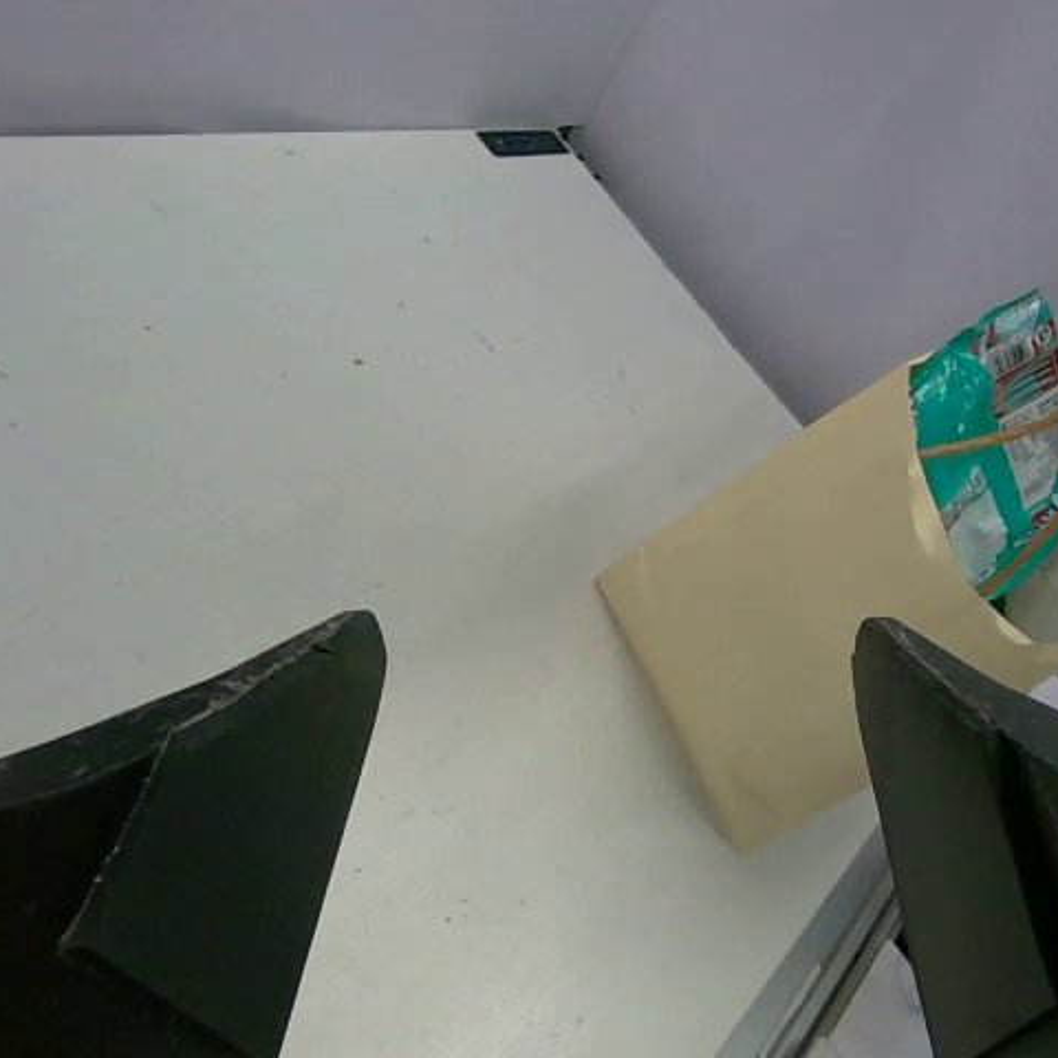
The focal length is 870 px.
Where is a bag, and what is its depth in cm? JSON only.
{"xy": [741, 605], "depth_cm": 49.8}
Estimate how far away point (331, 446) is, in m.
0.549
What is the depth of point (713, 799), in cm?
54.8
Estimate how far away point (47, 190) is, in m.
0.534
